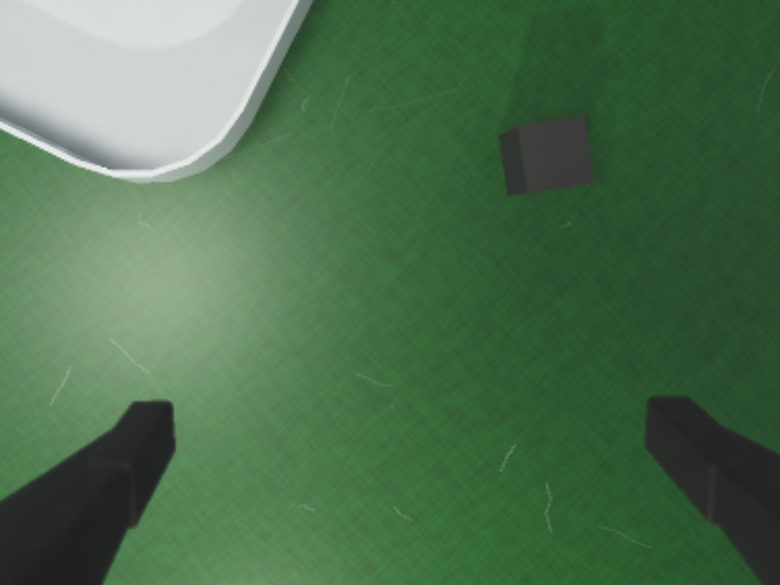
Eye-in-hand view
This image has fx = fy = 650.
Which way and how far, on each of its three axes, should the hand travel to reach the block near (545,156)? Report lengths in cm. Answer in JSON. Positive means right and down and forward.
Answer: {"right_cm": 7.3, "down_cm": -4.2, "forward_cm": 16.6}
how far forward must the claw go to be level with pixel (663,244)
Report lengths in cm. Answer in JSON.
Answer: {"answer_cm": 19.2}
Camera view: pixel (663,244) left or right of the gripper? Answer in JSON.
Answer: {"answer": "right"}
